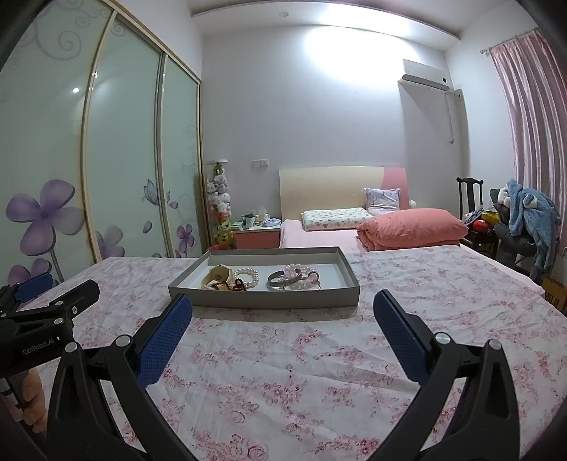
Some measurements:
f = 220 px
<question>What's the camera depth reading for the spot at (246, 299) in centimetres? Just the number.</question>
<answer>32.9</answer>
<question>Depth to the spot at (454, 195), please. Give it in centimetres. Just the number.</question>
<answer>226.8</answer>
<question>Range to the spot at (270, 128) in centimetres? Just the number.</question>
<answer>222.8</answer>
